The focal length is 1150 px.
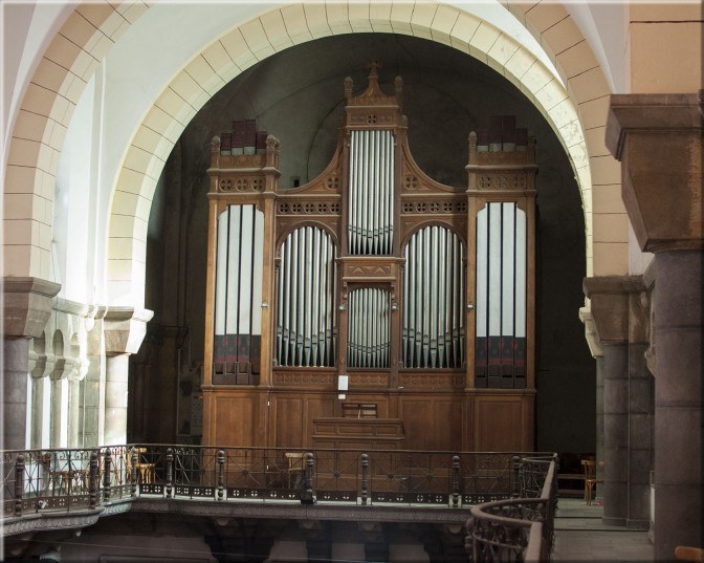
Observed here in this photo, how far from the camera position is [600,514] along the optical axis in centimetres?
1295

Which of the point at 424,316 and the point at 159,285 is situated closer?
the point at 424,316

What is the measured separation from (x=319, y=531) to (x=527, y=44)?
6.43 m

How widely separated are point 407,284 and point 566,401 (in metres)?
5.38

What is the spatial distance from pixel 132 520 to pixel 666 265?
382 inches

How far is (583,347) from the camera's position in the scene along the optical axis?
65.1 feet

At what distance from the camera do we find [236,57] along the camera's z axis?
15273 mm

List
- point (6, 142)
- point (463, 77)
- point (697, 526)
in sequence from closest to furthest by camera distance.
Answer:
point (697, 526) < point (6, 142) < point (463, 77)

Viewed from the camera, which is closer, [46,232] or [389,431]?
[46,232]

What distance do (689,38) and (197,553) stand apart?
9955 millimetres

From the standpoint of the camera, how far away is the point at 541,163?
2020cm

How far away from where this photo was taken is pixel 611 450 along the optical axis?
11773 mm

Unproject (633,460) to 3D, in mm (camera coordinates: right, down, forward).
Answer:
(2761, 1758, 11328)

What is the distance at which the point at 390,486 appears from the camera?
48.3 feet

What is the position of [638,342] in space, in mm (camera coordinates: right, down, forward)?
(2872, 609, 11570)

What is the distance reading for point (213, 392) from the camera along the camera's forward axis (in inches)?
619

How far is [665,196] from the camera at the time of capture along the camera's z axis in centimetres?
571

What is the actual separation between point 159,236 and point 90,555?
7.74 metres

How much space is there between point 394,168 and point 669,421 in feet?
34.5

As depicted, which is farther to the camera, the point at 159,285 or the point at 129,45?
the point at 159,285

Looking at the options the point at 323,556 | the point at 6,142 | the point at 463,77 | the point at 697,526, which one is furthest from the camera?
the point at 463,77

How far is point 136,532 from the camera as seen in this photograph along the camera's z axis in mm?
14023

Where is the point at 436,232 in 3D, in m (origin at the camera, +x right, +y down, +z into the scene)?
(1.15, -0.67, 15.77)
